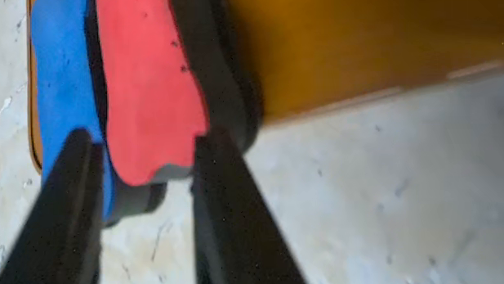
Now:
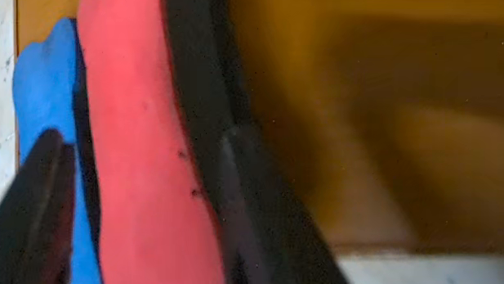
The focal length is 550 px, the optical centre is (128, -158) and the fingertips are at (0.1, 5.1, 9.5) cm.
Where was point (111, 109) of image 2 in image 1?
[117, 23]
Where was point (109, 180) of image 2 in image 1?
[115, 77]
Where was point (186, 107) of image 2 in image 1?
[178, 10]
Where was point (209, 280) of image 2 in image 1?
[195, 133]
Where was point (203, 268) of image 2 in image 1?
[190, 125]
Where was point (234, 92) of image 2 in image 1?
[216, 6]
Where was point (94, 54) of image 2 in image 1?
out of view
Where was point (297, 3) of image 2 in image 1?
out of view
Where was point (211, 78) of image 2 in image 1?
out of view
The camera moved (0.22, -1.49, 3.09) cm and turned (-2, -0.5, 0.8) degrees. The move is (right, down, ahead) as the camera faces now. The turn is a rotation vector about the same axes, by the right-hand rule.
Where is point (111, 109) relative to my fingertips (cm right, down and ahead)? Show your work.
Same point in image 1: (117, 23)
Lens distortion: small
Without the rotation = (117, 23) rotated by (2, 0.5, -0.8) degrees = (124, 2)
Shift in y = 2 − 109 = -107 px
Pixels from centre = 2 − (-158) = 160 px
Depth = (focal length × move down − pixels from centre × move ahead) ÷ shift = (550 × (-1.49) − 160 × 3.09) ÷ (-107) = (-819.5 − 494.4) ÷ (-107) = -1313.9 ÷ (-107) = 12.3 cm
Right of the camera ≈ -0.4 cm
Down from the camera ≈ 5.5 cm
Offset = (right, down, depth) − fingertips = (-0.4, 5.5, 12.3) − (0.1, 5.1, 9.5) = (-0.5, 0.4, 2.8) cm
Is that point where the fingertips would close? no
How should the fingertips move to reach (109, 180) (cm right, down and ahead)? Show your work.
Same point in image 1: (115, 77)
Lens distortion: small
Without the rotation = (115, 77) rotated by (2, 0.5, -0.8) degrees = (123, 55)
Shift in y = 55 − 180 = -125 px
Pixels from centre = 55 − (-158) = 213 px
Depth = (focal length × move down − pixels from centre × move ahead) ÷ shift = (550 × (-1.49) − 213 × 3.09) ÷ (-125) = (-819.5 − 658.17) ÷ (-125) = -1477.67 ÷ (-125) = 11.8 cm
Right of the camera ≈ -0.4 cm
Down from the camera ≈ 6.8 cm
Offset = (right, down, depth) − fingertips = (-0.4, 6.8, 11.8) − (0.1, 5.1, 9.5) = (-0.5, 1.7, 2.3) cm
Is that point where the fingertips would close? no
